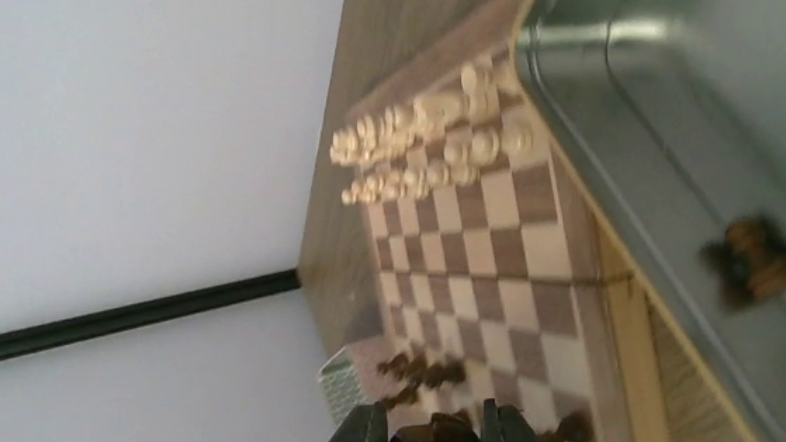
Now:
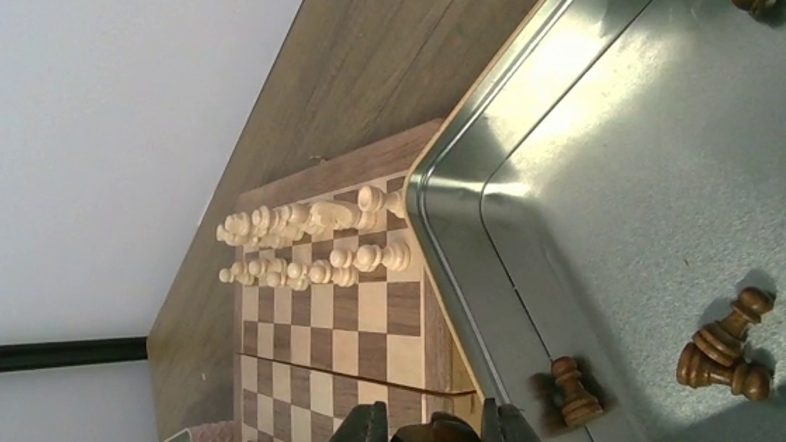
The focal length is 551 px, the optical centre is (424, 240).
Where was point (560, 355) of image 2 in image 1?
[735, 217]
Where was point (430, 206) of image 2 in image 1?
[546, 70]
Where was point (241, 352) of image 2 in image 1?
[378, 269]
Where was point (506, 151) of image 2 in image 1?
out of view
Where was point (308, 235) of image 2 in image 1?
[419, 138]
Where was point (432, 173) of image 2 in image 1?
[541, 29]
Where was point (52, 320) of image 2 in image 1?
[214, 265]
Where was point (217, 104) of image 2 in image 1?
[304, 24]
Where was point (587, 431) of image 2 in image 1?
[784, 302]
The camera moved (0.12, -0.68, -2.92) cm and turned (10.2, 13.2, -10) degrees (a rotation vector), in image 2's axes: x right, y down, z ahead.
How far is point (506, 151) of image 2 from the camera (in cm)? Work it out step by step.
Same point in image 1: out of view, so can't triangulate
Depth ≈ 27.5 cm
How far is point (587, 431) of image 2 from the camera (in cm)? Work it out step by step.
Same point in image 1: (784, 302)
Lens distortion: small
Without the rotation = (784, 302) rotated by (-10.2, -13.2, 10) degrees = (613, 440)
Shift in x = 613 − 587 = 26 px
Pixels from centre = 613 − 424 = 189 px
Depth = (focal length × move right − pixels from centre × move ahead) ÷ shift = (551 × 0.12 − 189 × (-2.92)) ÷ 26 = (66.12 − (-551.88)) ÷ 26 = 618 ÷ 26 = 23.8 cm
